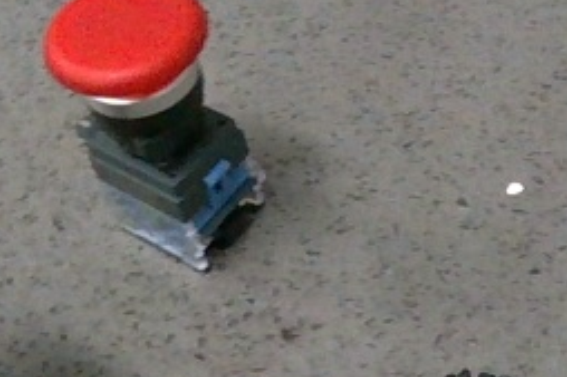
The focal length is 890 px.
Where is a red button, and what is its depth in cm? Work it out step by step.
Position in the image: (121, 41)
Edge pixels: (45, 36), (206, 36)
Apparent span = 206 - 45 = 161 px
Actual span: about 3.7 cm
Distance from the camera = focal length * actual span / apparent span = 890 * 3.7 / 161 = 20.5 cm
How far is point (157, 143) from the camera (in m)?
0.22
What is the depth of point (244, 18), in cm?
32.5
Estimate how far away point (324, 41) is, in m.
0.32
